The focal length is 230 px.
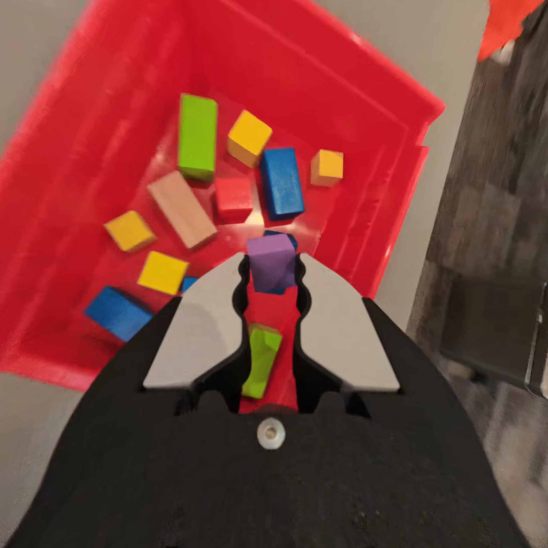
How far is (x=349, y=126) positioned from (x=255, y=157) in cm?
9.1

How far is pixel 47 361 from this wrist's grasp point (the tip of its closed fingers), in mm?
172

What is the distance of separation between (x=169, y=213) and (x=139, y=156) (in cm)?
5.3

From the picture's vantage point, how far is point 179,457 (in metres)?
0.045

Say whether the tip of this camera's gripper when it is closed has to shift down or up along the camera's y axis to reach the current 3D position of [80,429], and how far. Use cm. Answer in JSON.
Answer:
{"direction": "down", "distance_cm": 4.6}

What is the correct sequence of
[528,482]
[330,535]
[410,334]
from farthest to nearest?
1. [528,482]
2. [410,334]
3. [330,535]

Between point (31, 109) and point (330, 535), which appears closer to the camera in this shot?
point (330, 535)

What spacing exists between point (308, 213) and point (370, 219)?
0.078 m

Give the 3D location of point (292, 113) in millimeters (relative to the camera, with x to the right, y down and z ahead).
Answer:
(18, -154, 221)

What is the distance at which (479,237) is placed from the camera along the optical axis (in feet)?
3.889

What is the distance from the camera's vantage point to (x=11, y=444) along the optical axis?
197mm

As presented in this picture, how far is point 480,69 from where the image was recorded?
1.162 metres

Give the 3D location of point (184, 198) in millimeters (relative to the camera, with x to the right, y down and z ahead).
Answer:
(-76, -64, 195)

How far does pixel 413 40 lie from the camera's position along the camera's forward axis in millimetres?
282

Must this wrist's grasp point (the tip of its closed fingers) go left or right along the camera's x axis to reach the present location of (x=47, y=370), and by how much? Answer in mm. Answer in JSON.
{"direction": "left", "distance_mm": 155}

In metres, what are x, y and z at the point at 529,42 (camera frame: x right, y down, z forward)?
(1.372, -1.243, 1.234)

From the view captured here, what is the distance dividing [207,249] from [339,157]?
161 mm

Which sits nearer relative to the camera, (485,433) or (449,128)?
(449,128)

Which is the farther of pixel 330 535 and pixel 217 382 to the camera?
pixel 217 382

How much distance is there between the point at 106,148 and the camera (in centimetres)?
15.8

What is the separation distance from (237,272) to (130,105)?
152 millimetres

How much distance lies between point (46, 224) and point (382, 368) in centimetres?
19.4

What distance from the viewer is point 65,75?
0.116 meters

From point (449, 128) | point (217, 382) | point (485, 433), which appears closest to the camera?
point (217, 382)

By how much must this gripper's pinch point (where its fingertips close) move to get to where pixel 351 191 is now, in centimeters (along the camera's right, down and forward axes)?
(7.9, -7.3, 8.9)

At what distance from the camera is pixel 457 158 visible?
3.748ft

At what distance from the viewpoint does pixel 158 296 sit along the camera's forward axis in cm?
22.0
